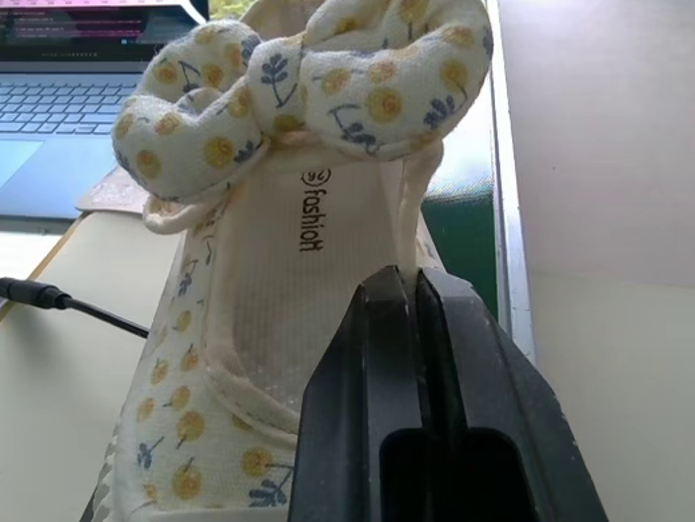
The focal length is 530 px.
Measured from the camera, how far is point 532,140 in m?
0.292

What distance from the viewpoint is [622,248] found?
232 mm

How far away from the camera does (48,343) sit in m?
0.230

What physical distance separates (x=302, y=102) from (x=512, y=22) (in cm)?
36.5

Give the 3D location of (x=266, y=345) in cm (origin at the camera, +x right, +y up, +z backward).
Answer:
(-1.8, -1.8, -11.6)

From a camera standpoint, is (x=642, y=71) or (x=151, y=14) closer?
(x=642, y=71)

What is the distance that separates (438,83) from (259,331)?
0.066 metres

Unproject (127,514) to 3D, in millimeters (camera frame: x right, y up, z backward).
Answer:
(-41, -47, -98)

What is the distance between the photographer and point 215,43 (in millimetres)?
122

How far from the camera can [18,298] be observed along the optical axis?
236 mm

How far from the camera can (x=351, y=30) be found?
100mm

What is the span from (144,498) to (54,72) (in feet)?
1.889

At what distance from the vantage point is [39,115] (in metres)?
0.489

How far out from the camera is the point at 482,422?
0.061 meters

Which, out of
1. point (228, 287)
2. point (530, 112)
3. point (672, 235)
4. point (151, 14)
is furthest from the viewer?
point (151, 14)

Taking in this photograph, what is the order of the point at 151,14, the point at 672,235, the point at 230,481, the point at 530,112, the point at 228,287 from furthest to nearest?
the point at 151,14
the point at 530,112
the point at 672,235
the point at 228,287
the point at 230,481

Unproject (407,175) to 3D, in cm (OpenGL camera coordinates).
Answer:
(1.3, 1.8, -11.0)

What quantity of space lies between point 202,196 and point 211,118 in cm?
1.7

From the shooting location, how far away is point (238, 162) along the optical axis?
111 millimetres

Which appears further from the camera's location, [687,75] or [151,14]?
[151,14]

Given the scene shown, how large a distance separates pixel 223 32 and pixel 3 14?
0.566 m

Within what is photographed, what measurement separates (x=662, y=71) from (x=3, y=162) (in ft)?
1.661

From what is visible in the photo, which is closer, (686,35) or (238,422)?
(238,422)
